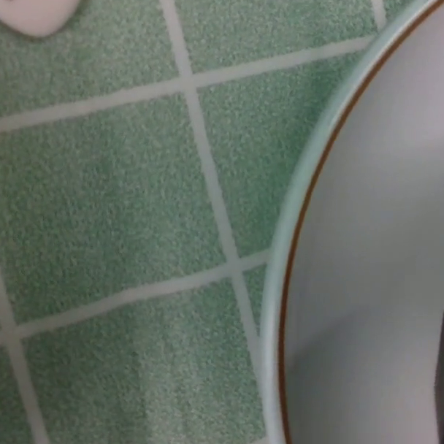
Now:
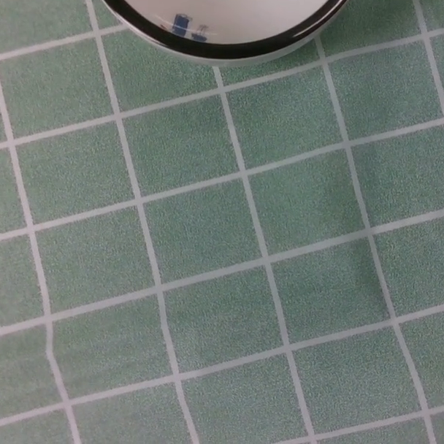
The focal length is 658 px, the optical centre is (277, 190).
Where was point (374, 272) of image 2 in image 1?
out of view
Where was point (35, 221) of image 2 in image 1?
out of view
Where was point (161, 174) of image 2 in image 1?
out of view
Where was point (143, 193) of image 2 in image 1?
out of view
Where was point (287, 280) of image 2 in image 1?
out of view
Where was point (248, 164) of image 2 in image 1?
out of view
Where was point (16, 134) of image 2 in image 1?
out of view
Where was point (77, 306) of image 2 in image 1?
out of view
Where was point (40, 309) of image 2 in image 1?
out of view
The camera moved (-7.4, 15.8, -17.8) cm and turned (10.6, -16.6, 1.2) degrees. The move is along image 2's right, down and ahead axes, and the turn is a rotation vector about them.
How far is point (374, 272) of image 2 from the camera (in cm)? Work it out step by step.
In image 1: out of view, so can't triangulate
Estimated depth ≈ 28.9 cm
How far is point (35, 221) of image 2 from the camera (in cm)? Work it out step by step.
In image 1: out of view, so can't triangulate
Estimated depth ≈ 28.9 cm
